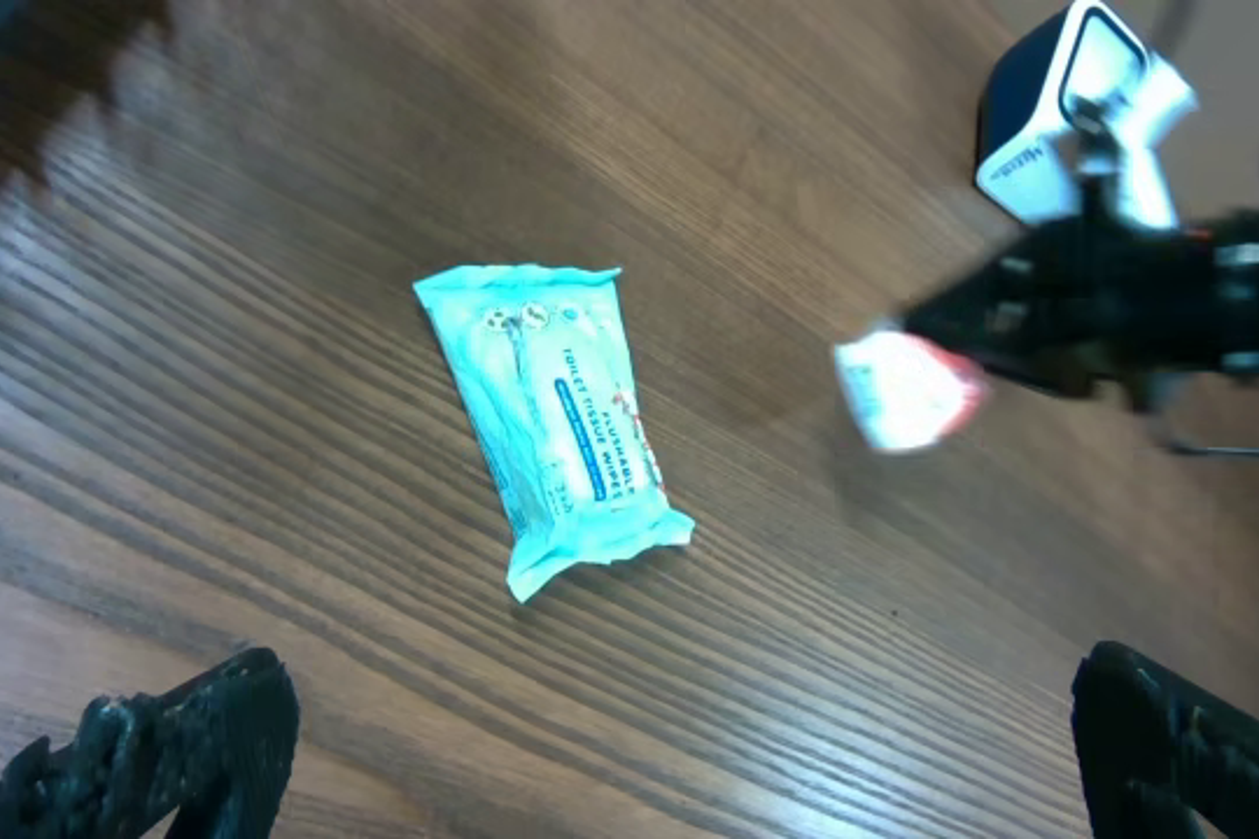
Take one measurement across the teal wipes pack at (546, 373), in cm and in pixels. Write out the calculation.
True size: about 11.9 cm
Edges: (513, 267), (606, 563)
Size in the image = sqrt((606 - 513)^2 + (563 - 267)^2) = 310 px
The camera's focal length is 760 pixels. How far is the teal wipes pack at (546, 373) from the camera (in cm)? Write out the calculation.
Depth = focal length * true size / size in the image = 760 * 11.9 / 310 = 29.2 cm
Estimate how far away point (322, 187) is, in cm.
28.5
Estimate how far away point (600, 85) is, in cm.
37.0
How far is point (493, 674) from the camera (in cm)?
27.3
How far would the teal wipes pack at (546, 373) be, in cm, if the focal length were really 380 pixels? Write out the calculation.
Depth = focal length * true size / size in the image = 380 * 11.9 / 310 = 14.6 cm
